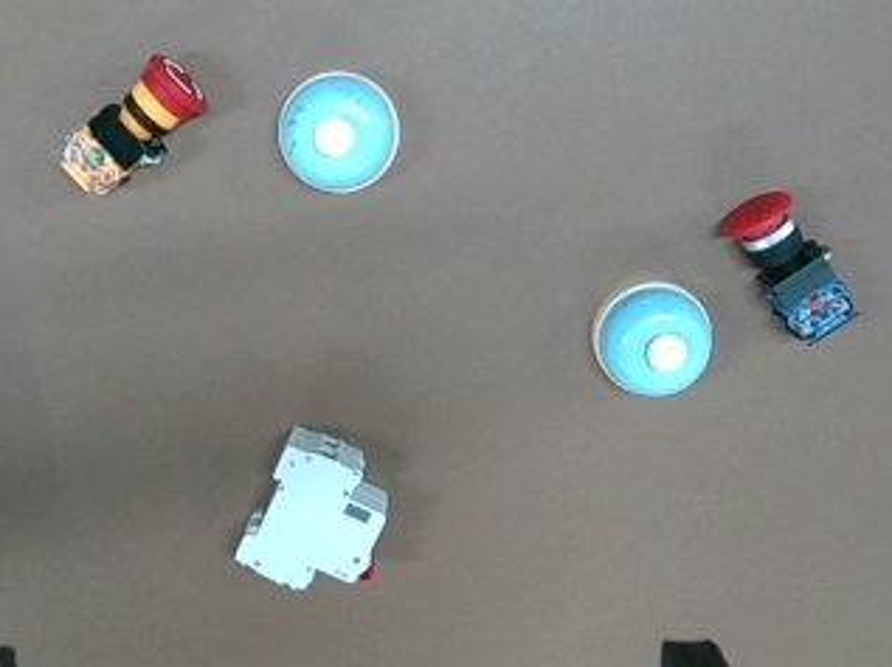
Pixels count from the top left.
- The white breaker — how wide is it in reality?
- Roughly 6.1 centimetres.
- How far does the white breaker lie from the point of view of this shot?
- Roughly 59.2 centimetres.
